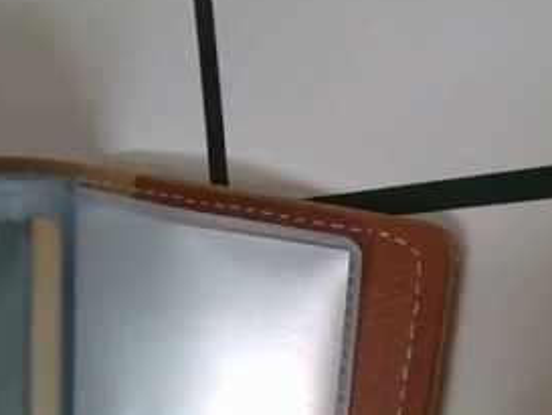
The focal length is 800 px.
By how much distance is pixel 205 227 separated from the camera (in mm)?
121

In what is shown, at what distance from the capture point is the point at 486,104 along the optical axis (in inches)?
3.99

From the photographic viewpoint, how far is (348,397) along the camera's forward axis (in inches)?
4.20

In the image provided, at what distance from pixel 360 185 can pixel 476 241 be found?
0.019m

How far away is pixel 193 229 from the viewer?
4.81 inches

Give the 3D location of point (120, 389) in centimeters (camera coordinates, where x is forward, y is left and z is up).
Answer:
(13.3, 2.6, -3.0)

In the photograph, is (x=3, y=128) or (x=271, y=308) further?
(x=3, y=128)

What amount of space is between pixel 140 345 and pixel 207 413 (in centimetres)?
1.7

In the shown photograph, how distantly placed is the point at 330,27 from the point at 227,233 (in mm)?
33

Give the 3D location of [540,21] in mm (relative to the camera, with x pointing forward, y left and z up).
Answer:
(97, -32, 22)

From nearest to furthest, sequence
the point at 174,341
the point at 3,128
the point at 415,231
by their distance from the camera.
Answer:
the point at 415,231 → the point at 174,341 → the point at 3,128

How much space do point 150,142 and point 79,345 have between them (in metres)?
0.036

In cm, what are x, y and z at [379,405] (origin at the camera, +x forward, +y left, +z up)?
(10.4, -1.4, -2.7)

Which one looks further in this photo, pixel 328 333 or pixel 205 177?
pixel 205 177

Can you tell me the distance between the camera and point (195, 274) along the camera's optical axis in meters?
0.122

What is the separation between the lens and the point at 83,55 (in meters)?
0.150

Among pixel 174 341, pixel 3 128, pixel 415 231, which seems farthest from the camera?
pixel 3 128

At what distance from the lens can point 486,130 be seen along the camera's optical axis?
0.101 m

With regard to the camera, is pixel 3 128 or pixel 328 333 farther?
pixel 3 128

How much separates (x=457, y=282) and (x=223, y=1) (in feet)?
0.190

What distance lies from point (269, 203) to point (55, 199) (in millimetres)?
41

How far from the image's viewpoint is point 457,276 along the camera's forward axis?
103 millimetres

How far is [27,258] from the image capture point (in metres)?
0.136
